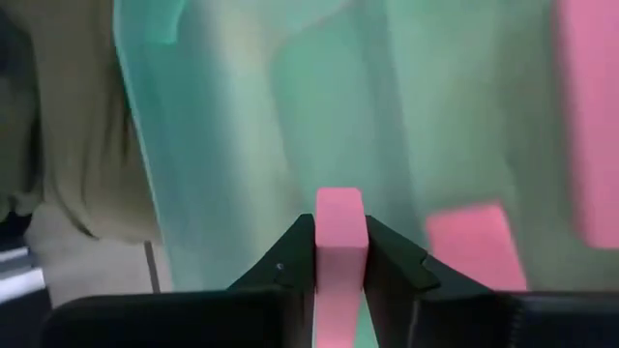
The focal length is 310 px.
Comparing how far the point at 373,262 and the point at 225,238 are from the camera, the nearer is the point at 373,262.
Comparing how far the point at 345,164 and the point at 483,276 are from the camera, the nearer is the point at 483,276.
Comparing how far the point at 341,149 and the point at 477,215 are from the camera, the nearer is the point at 477,215.
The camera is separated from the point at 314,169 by 15 centimeters.
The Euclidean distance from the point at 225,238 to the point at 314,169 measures 7 centimeters.
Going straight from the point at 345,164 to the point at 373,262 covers 6 centimeters.
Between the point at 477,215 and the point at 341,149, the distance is 6 centimeters.
